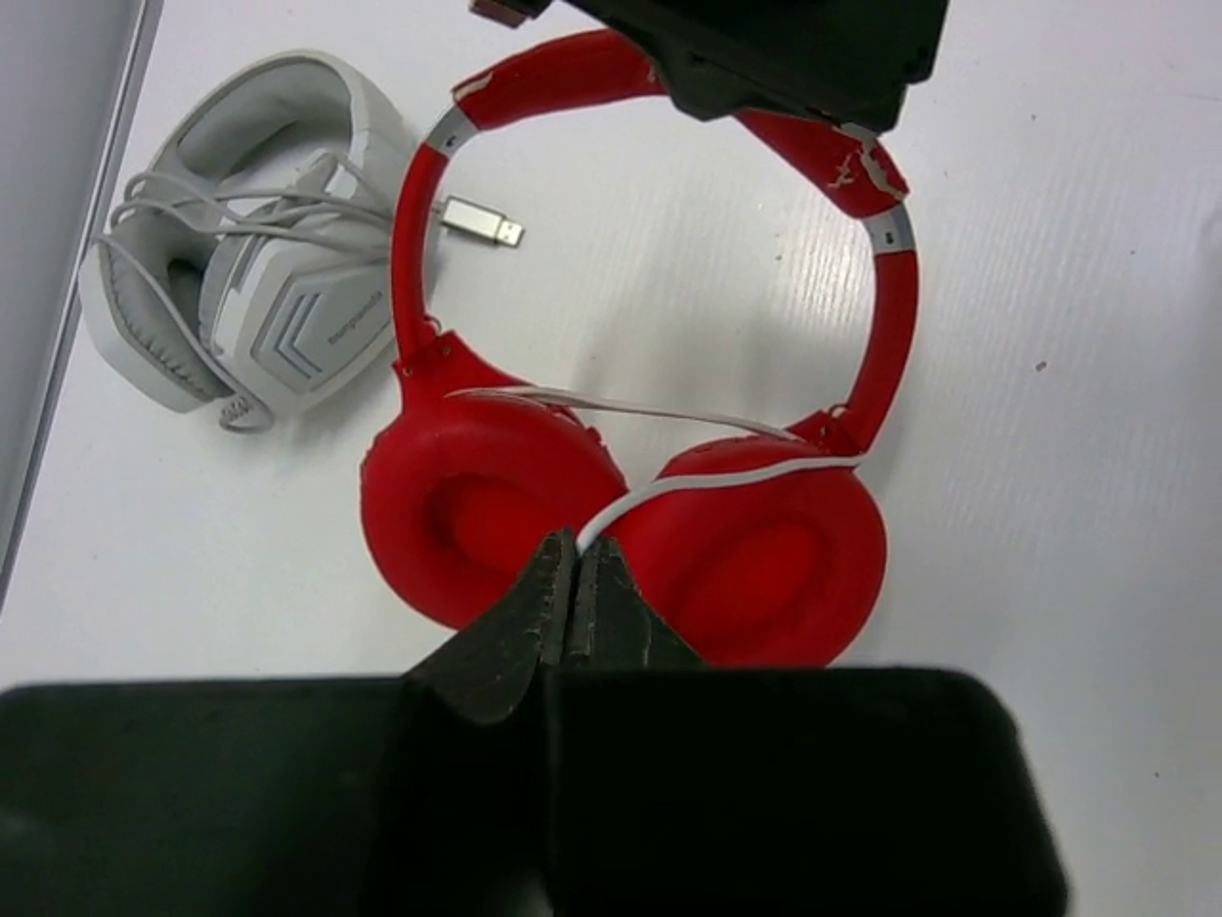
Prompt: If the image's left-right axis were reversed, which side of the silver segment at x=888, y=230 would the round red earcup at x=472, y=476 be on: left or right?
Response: right

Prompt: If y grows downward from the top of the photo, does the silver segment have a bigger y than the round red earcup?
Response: no

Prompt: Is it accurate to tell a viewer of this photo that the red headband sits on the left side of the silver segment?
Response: yes

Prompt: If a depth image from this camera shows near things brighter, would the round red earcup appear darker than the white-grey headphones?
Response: no

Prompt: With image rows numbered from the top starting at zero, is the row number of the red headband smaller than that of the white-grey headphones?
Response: yes

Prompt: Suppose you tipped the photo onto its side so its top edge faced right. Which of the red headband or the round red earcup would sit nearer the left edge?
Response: the round red earcup

